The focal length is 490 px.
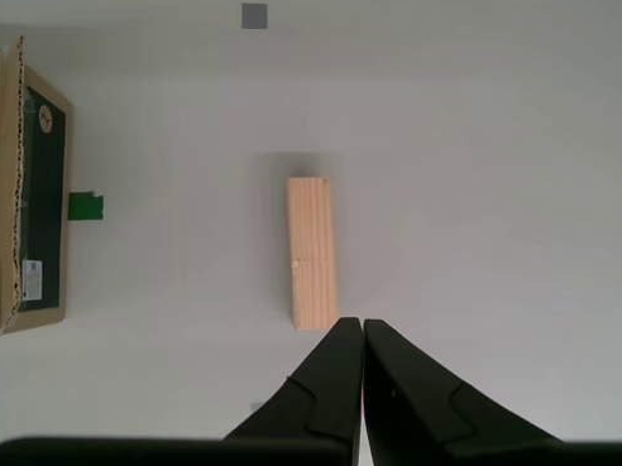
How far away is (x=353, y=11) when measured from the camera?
32.6 centimetres

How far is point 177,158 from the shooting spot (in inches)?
12.19

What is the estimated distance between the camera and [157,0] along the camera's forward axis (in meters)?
0.32

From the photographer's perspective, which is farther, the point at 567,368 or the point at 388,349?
the point at 567,368

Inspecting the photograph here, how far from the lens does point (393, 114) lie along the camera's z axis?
1.057 ft

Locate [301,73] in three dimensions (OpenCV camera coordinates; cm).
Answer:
(-0.6, -10.2, 32.0)

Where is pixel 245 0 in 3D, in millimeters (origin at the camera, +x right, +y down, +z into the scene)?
(-42, -150, 322)

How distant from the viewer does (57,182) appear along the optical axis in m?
0.29

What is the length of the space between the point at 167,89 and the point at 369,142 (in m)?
0.13

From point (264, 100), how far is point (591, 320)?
25.9 cm

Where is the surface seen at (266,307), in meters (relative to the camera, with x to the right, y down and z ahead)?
(-0.027, 0.046, 0.305)

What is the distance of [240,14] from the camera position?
320 mm

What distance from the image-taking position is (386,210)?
31.6cm

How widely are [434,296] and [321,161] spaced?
11.3cm

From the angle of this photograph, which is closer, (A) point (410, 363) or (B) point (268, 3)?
(A) point (410, 363)

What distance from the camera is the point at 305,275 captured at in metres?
0.29

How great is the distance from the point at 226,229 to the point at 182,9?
144 millimetres

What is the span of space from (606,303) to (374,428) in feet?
0.99

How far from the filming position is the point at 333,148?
0.32 m

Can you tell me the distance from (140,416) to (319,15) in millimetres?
276

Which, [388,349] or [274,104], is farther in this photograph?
[274,104]
